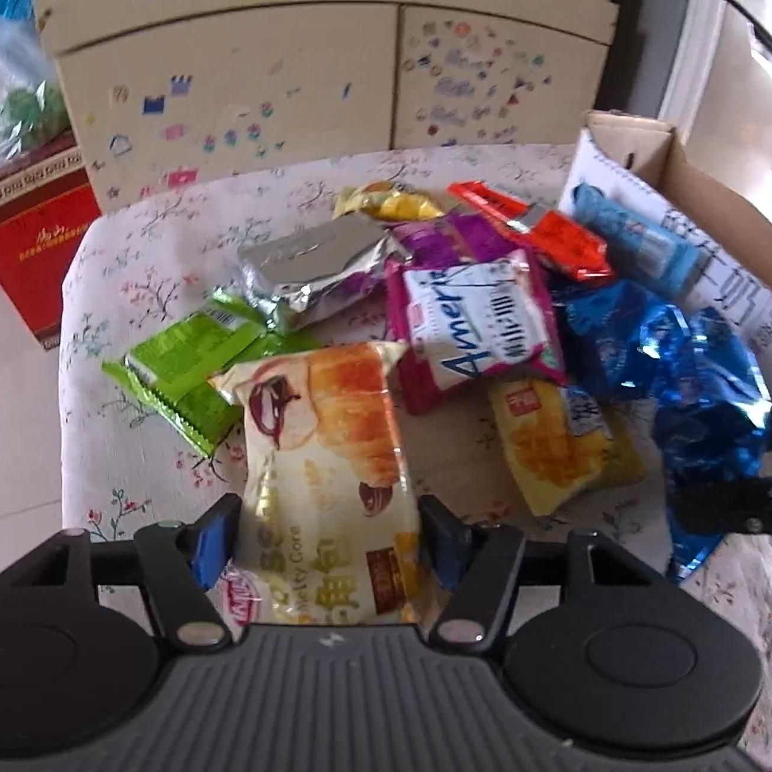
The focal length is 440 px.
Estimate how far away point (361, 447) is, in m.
0.129
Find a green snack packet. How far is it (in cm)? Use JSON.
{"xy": [165, 371], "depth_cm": 18.8}
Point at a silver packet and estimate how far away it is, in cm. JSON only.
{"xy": [301, 277], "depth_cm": 20.9}
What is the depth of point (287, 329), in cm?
21.2
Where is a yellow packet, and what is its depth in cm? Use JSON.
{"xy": [555, 435], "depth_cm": 17.3}
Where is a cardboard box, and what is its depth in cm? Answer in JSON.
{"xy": [27, 212], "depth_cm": 42.2}
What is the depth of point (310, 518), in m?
0.122
